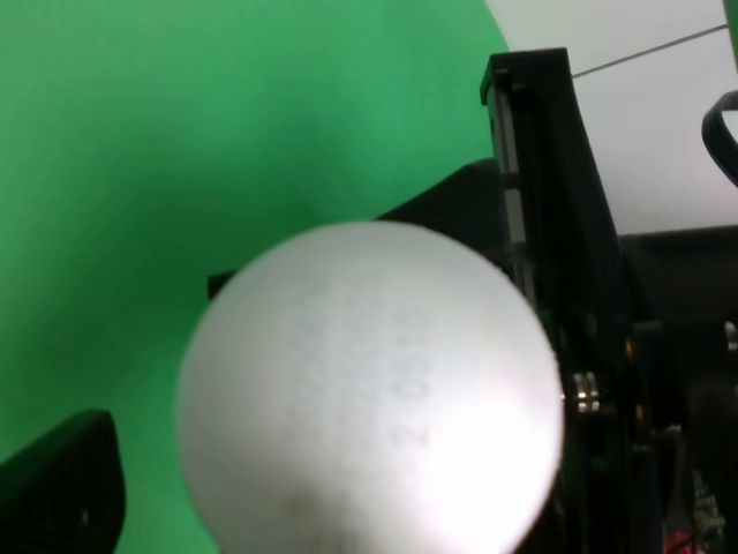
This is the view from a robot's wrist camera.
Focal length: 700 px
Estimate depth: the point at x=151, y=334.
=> 30.5 centimeters
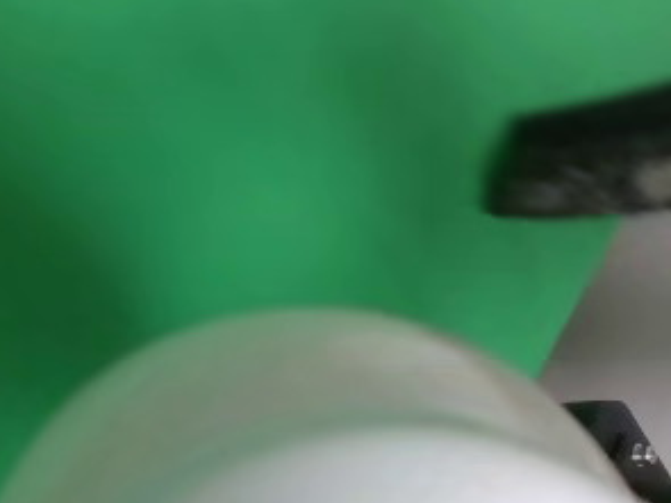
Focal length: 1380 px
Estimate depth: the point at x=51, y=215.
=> 32.3 centimeters
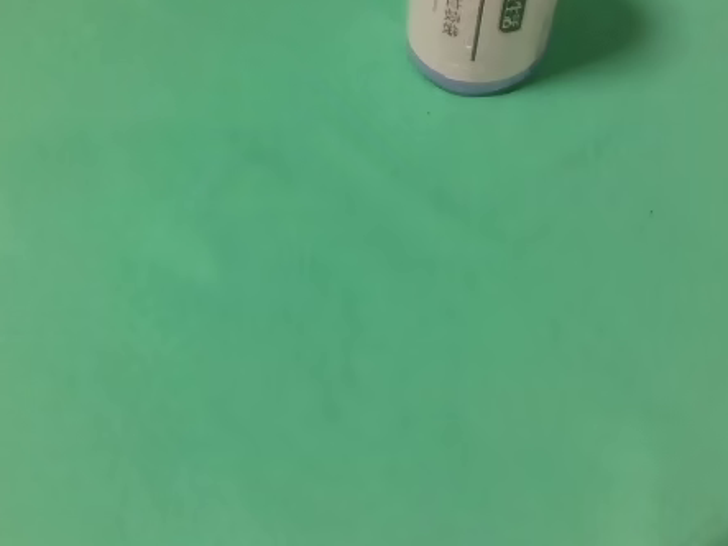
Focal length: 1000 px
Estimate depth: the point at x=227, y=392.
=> 33.4 centimeters
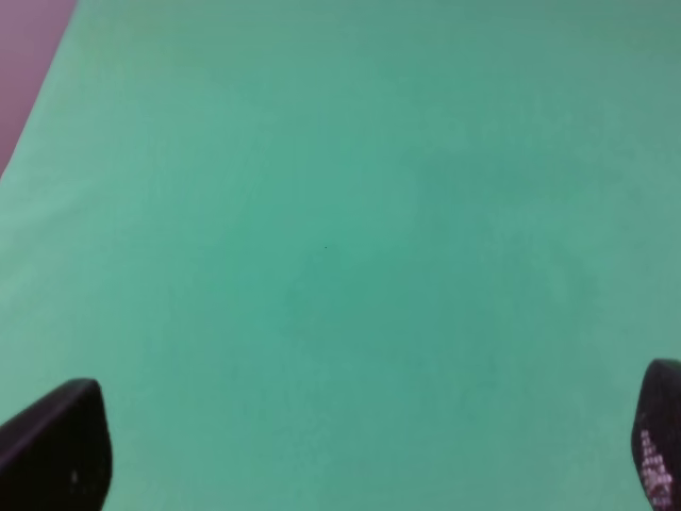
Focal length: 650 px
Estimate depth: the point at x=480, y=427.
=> 31.3 centimeters
